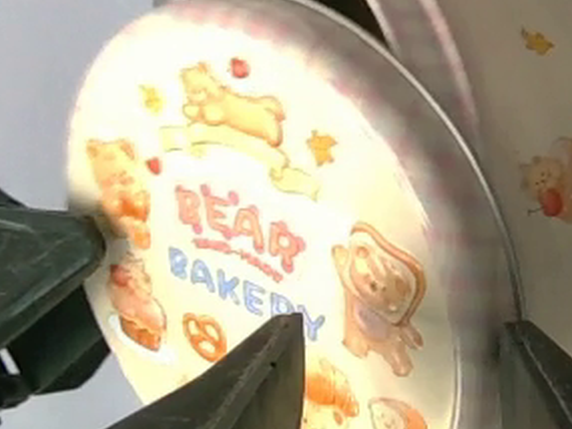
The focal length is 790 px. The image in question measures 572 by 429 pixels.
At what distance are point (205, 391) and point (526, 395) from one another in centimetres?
4.5

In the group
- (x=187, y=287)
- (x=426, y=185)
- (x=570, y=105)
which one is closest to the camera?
(x=426, y=185)

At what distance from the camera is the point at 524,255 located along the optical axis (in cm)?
14.9

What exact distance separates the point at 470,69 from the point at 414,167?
1.12 inches

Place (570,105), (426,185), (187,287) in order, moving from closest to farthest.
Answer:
(426,185) → (570,105) → (187,287)

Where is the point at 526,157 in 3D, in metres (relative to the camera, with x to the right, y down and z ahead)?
(0.047, -0.011, 0.151)

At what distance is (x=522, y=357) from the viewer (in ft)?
0.39

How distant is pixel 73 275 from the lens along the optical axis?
20.5 cm

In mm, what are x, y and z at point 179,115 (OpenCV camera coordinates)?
(-22, -21, 177)

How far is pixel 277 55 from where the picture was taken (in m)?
0.15

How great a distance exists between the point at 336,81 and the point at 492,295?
4.8cm

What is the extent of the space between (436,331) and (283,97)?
5.3 centimetres

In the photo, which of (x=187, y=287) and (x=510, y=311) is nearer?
(x=510, y=311)

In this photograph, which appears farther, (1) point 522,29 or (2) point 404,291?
(1) point 522,29

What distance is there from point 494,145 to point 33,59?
1.783ft

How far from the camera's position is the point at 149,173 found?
7.51 inches

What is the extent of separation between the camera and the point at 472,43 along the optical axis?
156 millimetres

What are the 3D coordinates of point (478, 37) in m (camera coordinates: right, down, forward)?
(0.039, -0.036, 0.158)

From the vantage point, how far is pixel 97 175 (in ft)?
0.68

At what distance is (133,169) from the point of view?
0.20 metres

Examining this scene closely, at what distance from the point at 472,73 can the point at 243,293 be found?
7.0 centimetres

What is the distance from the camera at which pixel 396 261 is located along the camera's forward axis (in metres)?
0.14

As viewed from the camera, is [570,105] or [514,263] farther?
[570,105]
